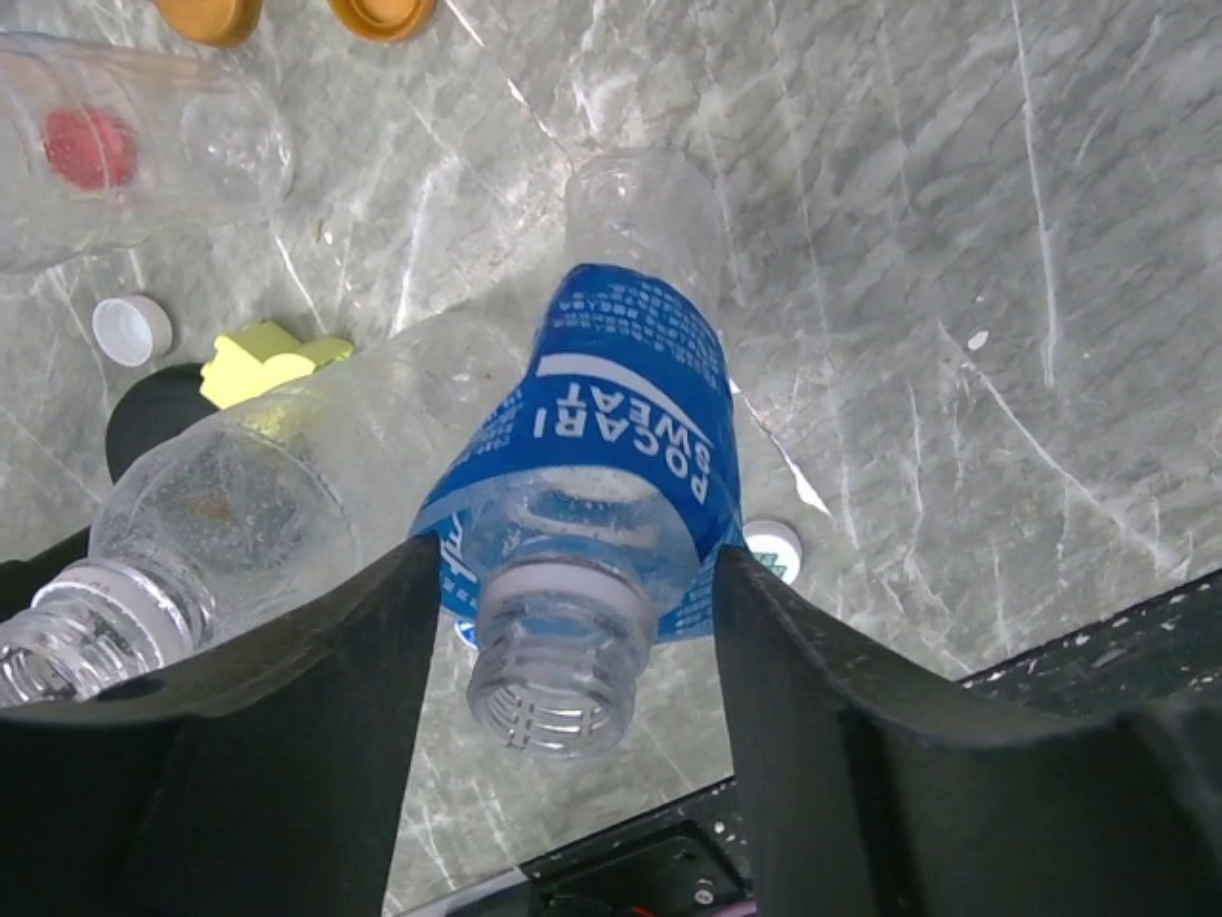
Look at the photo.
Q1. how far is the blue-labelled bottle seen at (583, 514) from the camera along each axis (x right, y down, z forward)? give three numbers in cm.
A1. (-0.5, 0.9, 13.7)

